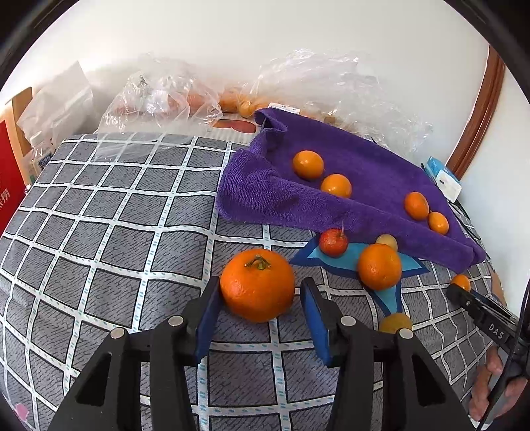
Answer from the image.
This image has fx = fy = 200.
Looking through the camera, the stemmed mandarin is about 0.097 meters away.
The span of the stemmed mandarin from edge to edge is 0.040 meters.
